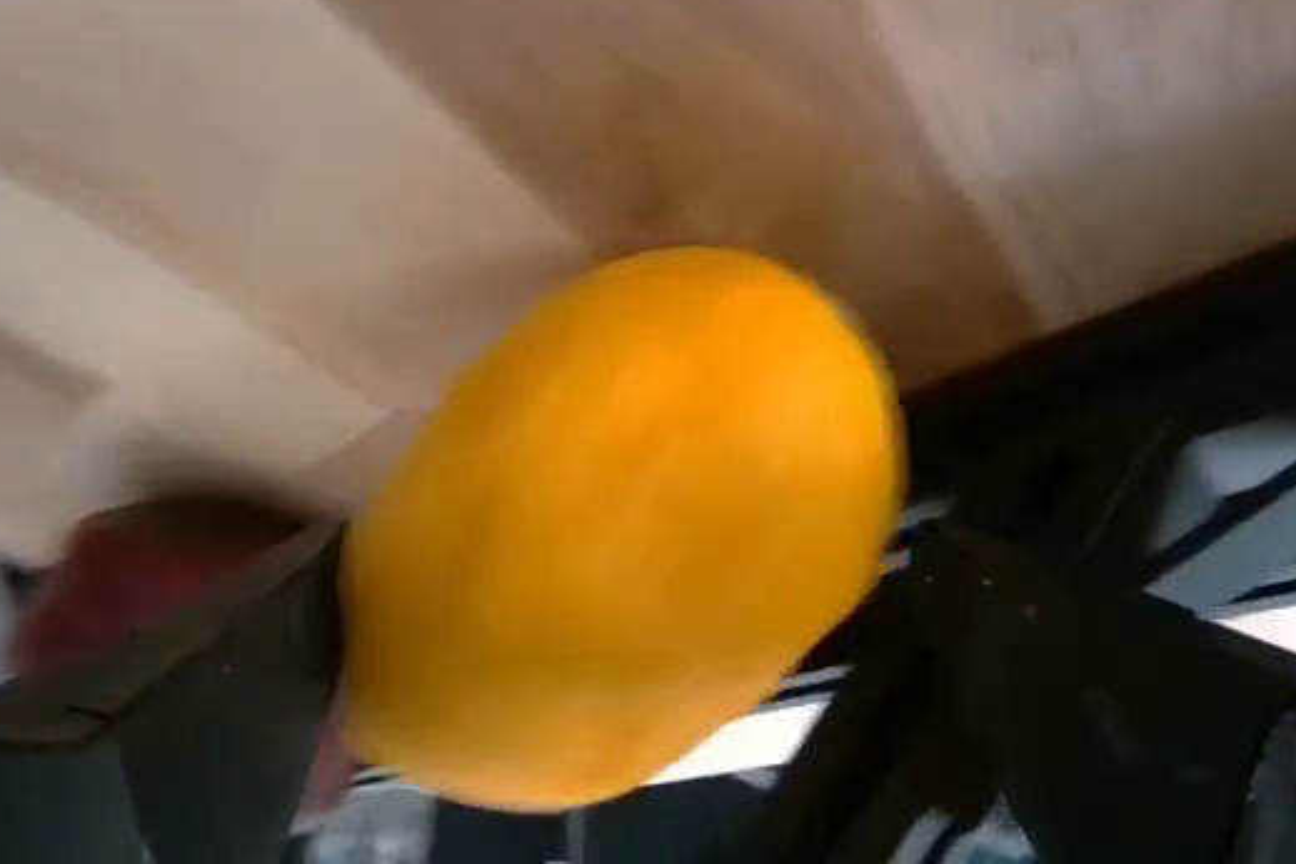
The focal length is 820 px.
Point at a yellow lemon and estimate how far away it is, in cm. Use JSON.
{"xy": [620, 528], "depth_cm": 9.1}
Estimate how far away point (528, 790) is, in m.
0.10
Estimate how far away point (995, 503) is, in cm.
11.8
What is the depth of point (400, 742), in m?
0.10
